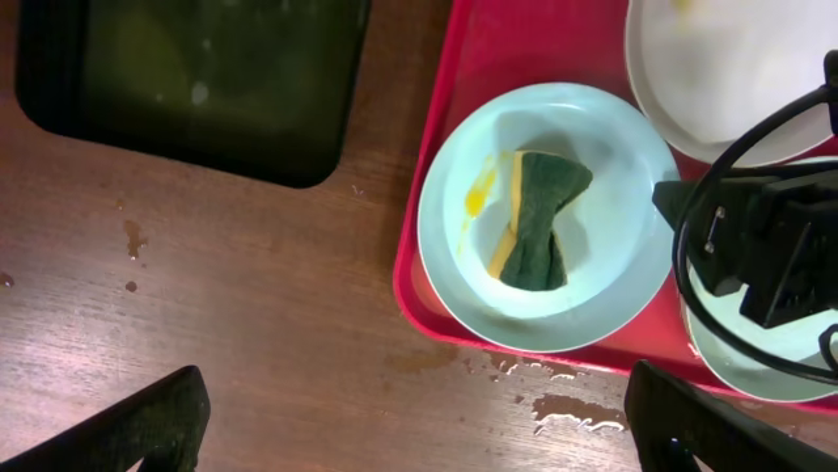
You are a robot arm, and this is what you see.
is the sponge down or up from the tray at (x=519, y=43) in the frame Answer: Down.
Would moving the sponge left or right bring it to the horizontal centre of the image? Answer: Left.
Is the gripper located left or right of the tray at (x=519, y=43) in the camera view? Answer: Left.
